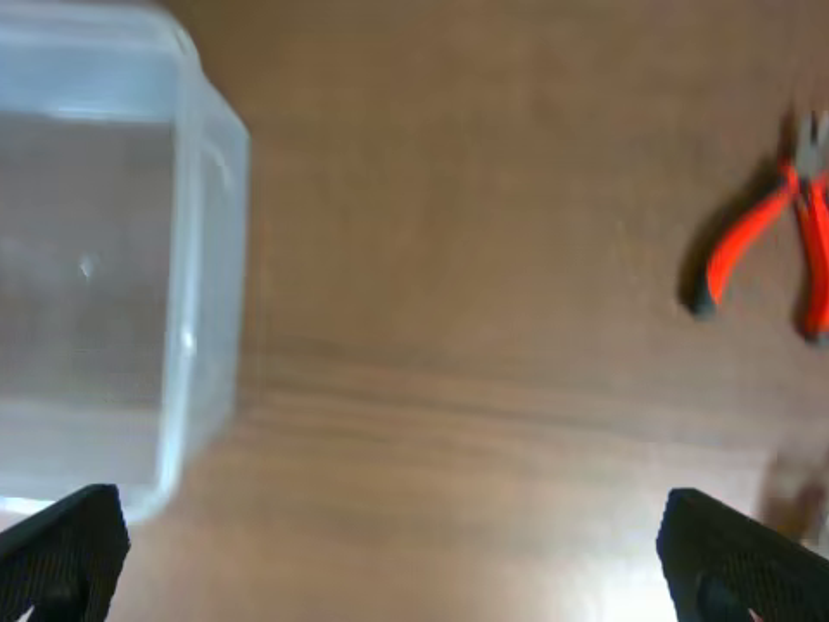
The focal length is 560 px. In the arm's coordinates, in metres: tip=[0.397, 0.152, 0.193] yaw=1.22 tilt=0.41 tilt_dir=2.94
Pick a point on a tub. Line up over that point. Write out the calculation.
Tub: at (28, 277)
Where the gripper would land: (411, 368)
Gap right in the picture ≈ -0.212 m
Gap up in the picture ≈ 0.047 m
Picture right, in the arm's axes = (cos(yaw), sin(yaw)) = (cos(1.22), sin(1.22)) = (0.344, 0.939)
Picture up, in the arm's axes = (-sin(yaw), cos(yaw)) = (-0.939, 0.344)
Move = gap right × picture right + gap up × picture up = -0.212 × (0.344, 0.939) + 0.047 × (-0.939, 0.344) = (-0.117, -0.183) m
Target = tip + move = (0.397, 0.152) + (-0.117, -0.183) = (0.280, -0.031) m
Length of the move = √((-0.117)² + (-0.183)²) = 0.217 m
Already lined up (within 0.02 m)? 0.217 ≥ 0.02, so no
